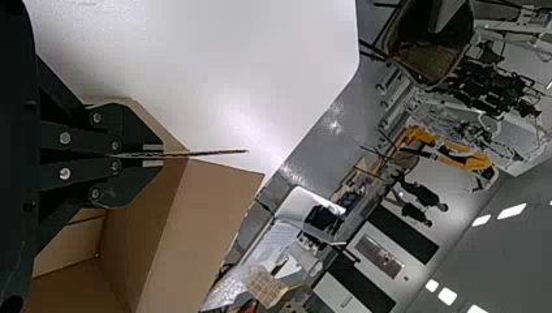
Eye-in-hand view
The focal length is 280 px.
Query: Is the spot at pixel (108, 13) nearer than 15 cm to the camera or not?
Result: No.
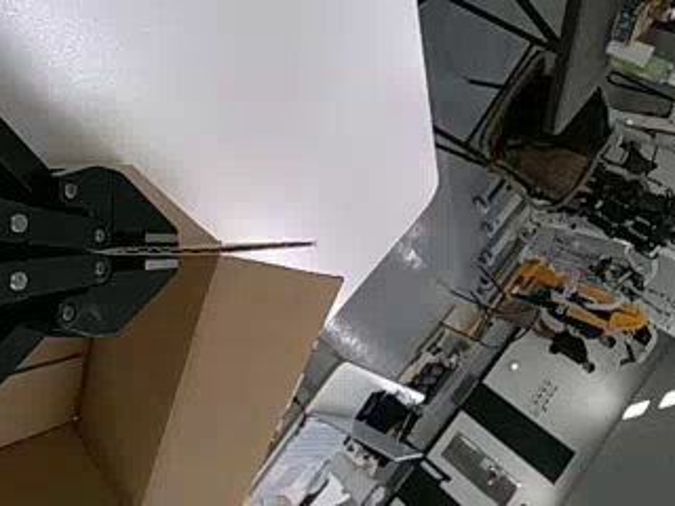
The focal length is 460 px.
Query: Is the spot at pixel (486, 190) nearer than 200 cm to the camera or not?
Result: No.
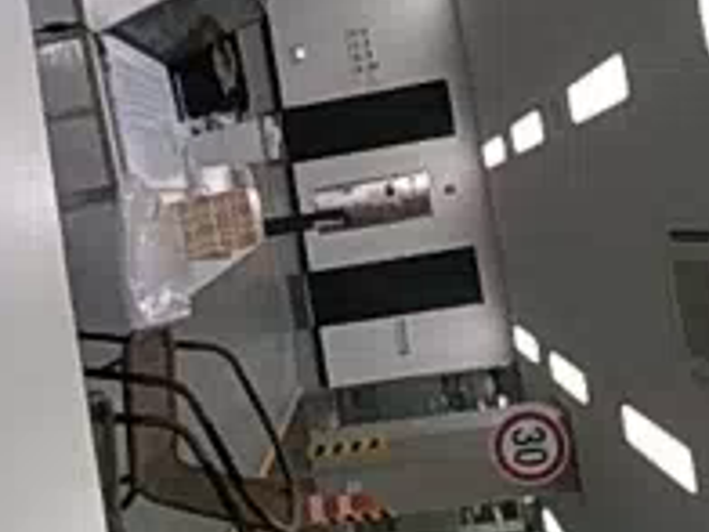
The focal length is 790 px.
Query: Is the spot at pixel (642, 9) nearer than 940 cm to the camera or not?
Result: Yes.
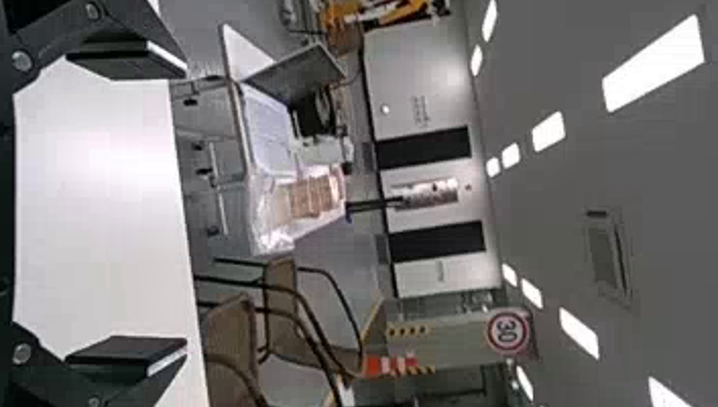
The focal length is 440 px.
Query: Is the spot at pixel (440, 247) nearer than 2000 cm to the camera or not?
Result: Yes.
